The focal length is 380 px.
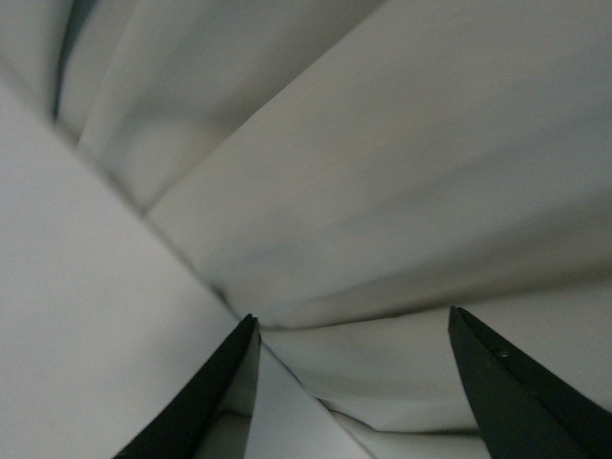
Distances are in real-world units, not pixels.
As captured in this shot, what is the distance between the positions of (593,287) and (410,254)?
0.077m

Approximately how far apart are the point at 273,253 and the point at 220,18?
134 millimetres

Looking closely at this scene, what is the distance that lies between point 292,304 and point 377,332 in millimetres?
77

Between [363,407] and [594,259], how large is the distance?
24.0 cm

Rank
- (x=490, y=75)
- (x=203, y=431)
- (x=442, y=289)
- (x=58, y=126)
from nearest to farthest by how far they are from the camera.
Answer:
(x=203, y=431)
(x=490, y=75)
(x=442, y=289)
(x=58, y=126)

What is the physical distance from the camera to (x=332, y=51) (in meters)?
0.138

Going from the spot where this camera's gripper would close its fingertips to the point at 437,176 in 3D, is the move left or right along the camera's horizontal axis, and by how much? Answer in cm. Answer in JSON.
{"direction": "right", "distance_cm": 4.5}

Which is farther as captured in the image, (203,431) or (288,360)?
(288,360)

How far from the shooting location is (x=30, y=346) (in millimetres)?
245

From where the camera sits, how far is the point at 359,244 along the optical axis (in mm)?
204

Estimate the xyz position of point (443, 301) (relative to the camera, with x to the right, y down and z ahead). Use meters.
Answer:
(0.073, 0.036, 0.203)

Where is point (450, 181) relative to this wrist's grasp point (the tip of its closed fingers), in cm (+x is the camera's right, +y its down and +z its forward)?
(5.0, -4.4, 5.3)

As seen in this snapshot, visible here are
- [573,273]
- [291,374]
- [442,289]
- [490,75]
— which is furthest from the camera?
[291,374]

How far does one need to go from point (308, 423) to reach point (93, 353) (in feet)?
0.660

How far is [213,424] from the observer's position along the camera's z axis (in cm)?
6.6

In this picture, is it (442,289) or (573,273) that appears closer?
(573,273)

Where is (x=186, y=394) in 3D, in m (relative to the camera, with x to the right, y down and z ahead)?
(-0.022, 0.030, 0.070)

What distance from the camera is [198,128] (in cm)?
22.8

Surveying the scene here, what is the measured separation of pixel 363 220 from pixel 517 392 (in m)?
0.123

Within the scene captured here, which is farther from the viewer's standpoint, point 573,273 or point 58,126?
point 58,126

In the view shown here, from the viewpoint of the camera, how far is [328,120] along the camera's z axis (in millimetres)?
155

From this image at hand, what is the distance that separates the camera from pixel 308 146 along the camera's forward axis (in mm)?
169

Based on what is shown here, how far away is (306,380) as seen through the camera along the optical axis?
347 millimetres

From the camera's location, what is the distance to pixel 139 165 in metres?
0.283

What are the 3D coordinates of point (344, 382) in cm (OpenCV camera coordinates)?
(3.0, 11.8, 30.2)

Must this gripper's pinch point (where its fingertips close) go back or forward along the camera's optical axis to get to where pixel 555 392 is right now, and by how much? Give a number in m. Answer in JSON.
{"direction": "back", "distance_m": 0.033}

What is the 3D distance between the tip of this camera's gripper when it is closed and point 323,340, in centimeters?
18.4
